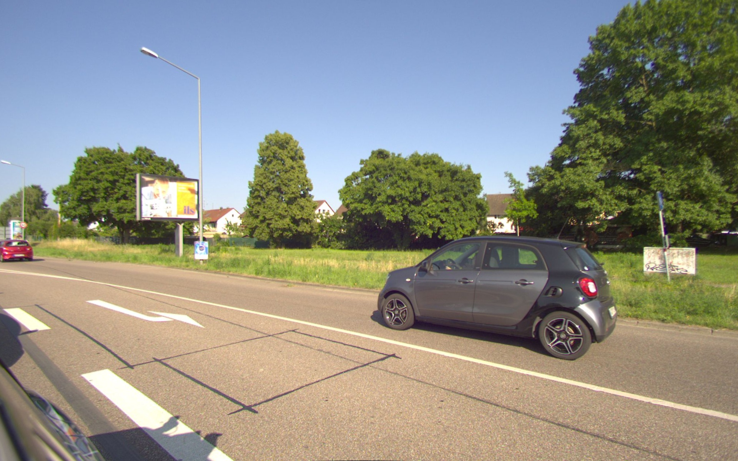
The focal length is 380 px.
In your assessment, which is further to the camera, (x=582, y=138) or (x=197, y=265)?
(x=582, y=138)

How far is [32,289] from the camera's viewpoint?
11.6m

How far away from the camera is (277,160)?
48.5 metres

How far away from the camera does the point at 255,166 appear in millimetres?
50777

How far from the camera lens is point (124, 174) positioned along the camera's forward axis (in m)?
56.1

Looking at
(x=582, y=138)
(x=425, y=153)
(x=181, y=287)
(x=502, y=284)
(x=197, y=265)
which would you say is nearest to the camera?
(x=502, y=284)

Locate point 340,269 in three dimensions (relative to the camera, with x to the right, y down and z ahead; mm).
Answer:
(-905, 1605, 15503)

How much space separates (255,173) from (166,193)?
922 inches

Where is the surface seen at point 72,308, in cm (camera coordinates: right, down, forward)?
(-637, 168, 839)

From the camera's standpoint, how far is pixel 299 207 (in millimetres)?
47763

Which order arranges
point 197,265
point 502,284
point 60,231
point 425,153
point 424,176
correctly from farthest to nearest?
1. point 60,231
2. point 425,153
3. point 424,176
4. point 197,265
5. point 502,284

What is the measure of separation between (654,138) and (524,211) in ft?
33.6

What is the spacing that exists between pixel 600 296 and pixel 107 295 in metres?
11.4

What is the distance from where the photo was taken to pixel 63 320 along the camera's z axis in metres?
7.04

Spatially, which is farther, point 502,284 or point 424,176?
point 424,176

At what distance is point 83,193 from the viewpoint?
50929 millimetres

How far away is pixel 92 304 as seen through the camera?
350 inches

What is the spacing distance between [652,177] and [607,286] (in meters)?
33.7

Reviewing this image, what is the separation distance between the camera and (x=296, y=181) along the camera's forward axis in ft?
157

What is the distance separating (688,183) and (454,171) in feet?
57.8

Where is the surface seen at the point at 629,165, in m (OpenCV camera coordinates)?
(20.21, -4.72, 29.14)

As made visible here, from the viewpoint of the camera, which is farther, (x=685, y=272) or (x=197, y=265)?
(x=197, y=265)

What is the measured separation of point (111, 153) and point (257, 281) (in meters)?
51.1
